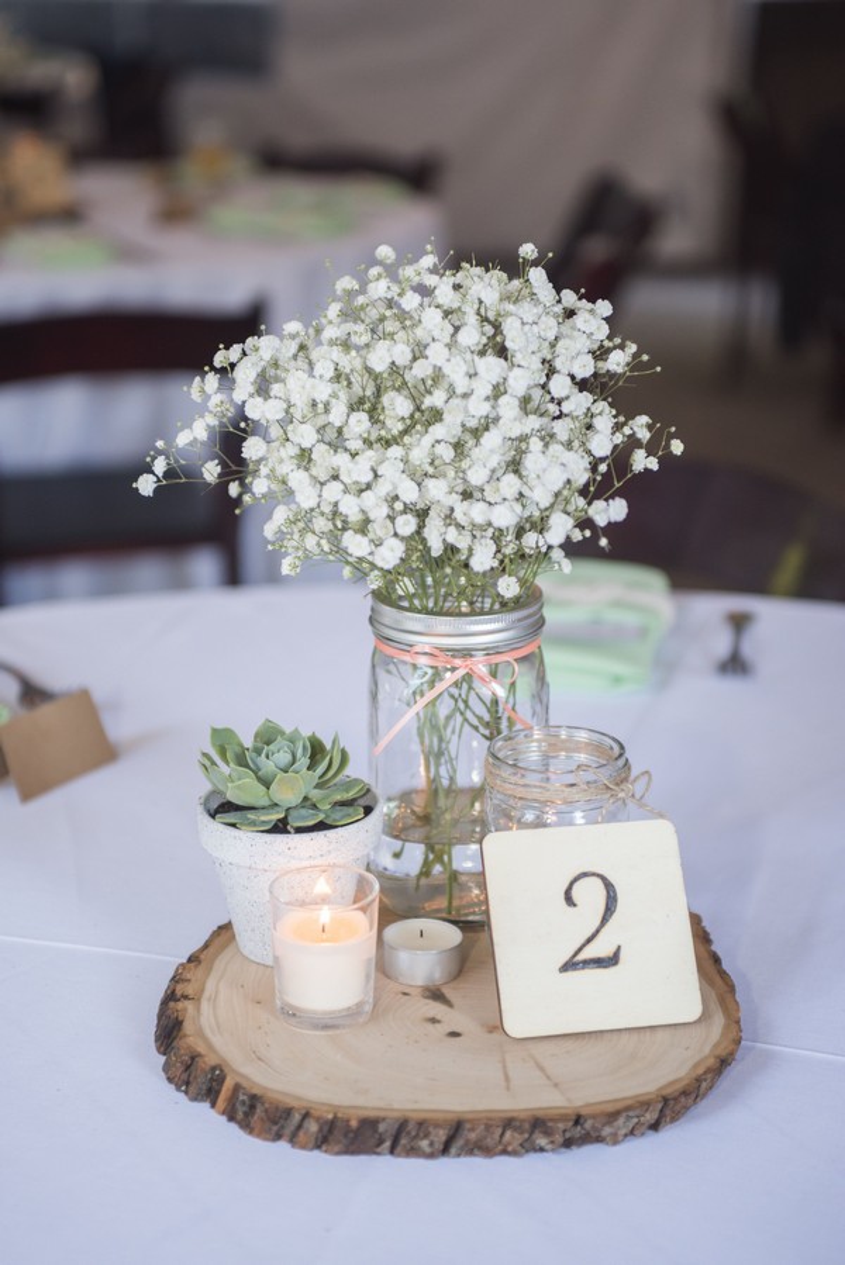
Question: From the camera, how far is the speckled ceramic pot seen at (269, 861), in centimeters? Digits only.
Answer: 112.2

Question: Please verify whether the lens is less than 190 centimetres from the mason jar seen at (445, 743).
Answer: Yes.

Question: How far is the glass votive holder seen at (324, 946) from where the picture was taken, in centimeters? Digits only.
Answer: 108.0

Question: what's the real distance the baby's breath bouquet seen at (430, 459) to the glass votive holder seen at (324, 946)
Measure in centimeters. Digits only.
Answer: 24.0

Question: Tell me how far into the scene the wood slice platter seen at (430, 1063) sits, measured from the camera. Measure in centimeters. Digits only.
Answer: 107.6

